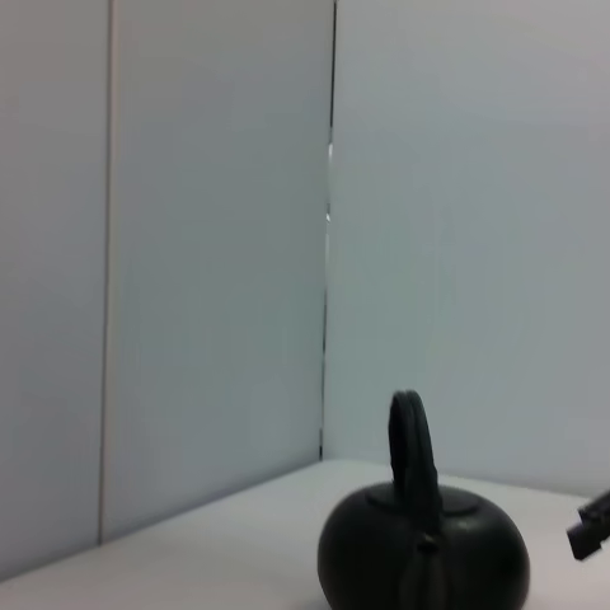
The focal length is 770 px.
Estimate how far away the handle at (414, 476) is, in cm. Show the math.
Physical size ≈ 8.7 cm
Opposite edges: (400, 392), (424, 533)
Size in pixels = √((424 − 400)² + (533 − 392)²) = 143 px
Distance = focal length × physical size ÷ size in pixels = 770 × 8.7 ÷ 143 = 46.8 cm
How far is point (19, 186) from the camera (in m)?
0.572
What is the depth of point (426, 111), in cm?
89.9
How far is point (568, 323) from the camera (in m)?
0.834
